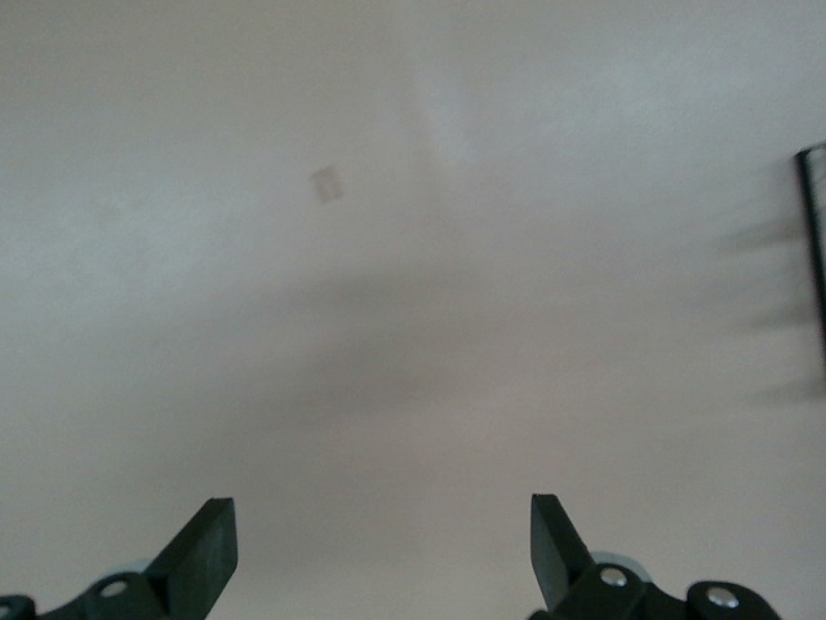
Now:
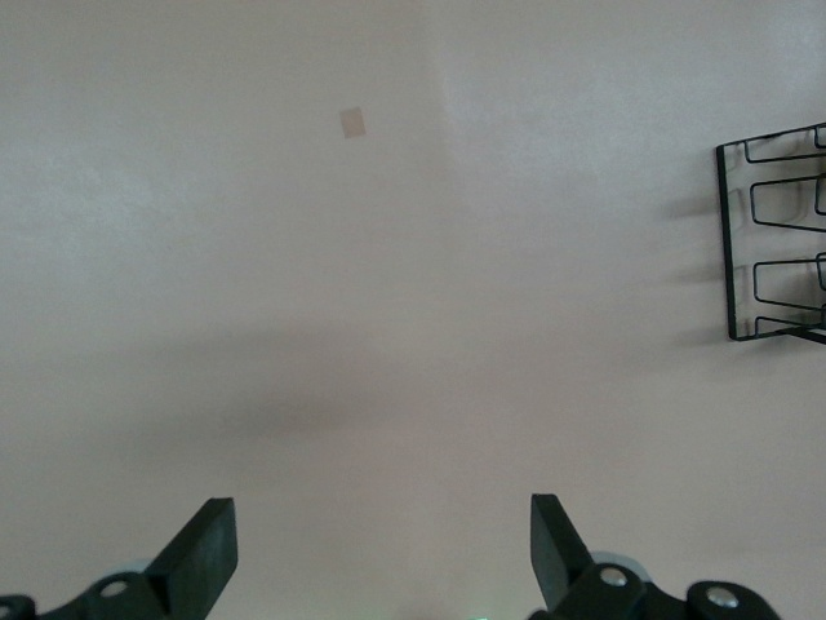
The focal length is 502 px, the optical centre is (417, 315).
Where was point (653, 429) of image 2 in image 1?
[736, 506]
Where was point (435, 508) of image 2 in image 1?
[477, 601]
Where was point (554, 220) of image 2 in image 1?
[584, 270]
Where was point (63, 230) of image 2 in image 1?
[47, 336]
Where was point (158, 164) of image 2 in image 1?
[127, 257]
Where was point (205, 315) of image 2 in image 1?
[201, 412]
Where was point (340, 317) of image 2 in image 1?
[343, 403]
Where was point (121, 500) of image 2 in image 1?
hidden
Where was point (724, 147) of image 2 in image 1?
[808, 153]
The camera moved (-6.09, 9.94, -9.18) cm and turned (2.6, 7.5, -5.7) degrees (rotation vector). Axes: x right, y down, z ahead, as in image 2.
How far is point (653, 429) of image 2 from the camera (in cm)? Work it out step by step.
Match in image 1: (736, 506)
Lens distortion: small
Without the rotation = (736, 506) rotated by (-2.6, -7.5, 5.7) degrees = (635, 545)
Parallax in y = 545 - 429 = 116 px
Pixels from centre = 545 - 315 = 230 px
Depth = (focal length * move down - pixels from centre * move ahead) / parallax = (502 * 9.94 - 230 * (-9.18)) / 116 = (4989.88 - (-2111.4)) / 116 = 7101.28 / 116 = 61.2 cm
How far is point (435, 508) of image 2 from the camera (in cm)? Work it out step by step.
Match in image 1: (477, 601)
Lens distortion: small
Without the rotation = (477, 601) rotated by (-2.6, -7.5, 5.7) degrees = (381, 632)
Parallax in y = 632 - 508 = 124 px
Pixels from centre = 632 - 315 = 317 px
Depth = (focal length * move down - pixels from centre * move ahead) / parallax = (502 * 9.94 - 317 * (-9.18)) / 124 = (4989.88 - (-2910.06)) / 124 = 7899.94 / 124 = 63.7 cm
